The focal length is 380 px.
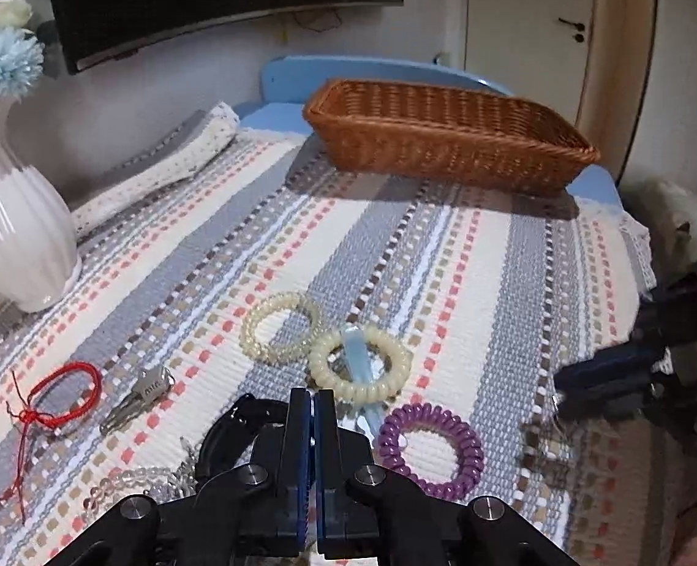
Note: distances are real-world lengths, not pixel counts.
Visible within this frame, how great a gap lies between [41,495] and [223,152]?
39.4cm

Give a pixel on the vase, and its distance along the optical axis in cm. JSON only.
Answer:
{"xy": [11, 236], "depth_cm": 18.4}

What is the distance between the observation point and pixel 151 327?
226 millimetres

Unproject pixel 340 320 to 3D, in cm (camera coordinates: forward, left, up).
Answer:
(23.1, 0.5, -2.3)

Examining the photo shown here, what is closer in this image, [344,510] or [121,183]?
[344,510]

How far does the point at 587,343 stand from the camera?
214 millimetres

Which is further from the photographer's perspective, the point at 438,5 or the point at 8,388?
the point at 438,5

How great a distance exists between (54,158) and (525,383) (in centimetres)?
47.7

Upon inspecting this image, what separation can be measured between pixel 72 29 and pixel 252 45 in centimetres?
39.8

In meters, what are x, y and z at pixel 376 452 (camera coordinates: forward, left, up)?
(0.165, -0.014, -0.079)

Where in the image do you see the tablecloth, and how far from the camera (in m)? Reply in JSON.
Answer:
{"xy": [477, 272], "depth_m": 0.262}

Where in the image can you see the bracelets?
[361,364]

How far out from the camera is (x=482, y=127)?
435 millimetres

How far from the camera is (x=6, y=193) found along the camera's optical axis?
0.175 m

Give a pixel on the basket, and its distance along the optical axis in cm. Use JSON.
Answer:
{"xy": [452, 138], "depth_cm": 29.0}

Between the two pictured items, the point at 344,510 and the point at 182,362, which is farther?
the point at 182,362

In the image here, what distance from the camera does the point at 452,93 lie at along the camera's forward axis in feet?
1.388

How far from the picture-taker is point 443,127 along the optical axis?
0.293 m

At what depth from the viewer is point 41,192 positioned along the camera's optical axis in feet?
0.672

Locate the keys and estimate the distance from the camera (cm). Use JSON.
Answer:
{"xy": [140, 398], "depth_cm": 18.4}

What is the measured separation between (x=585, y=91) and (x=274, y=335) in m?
2.250

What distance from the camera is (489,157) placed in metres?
0.308
